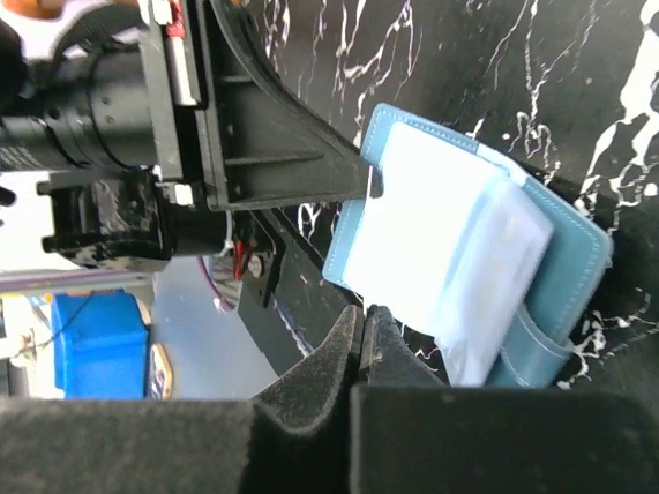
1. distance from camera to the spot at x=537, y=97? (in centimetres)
20.9
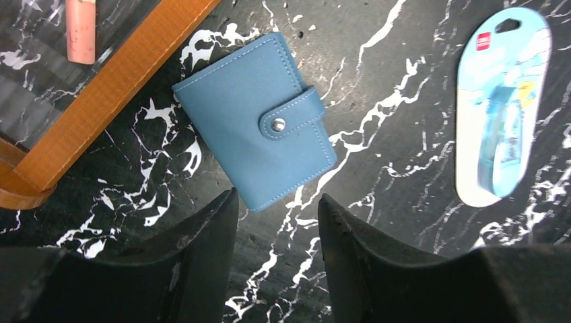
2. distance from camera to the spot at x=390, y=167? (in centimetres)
24.5
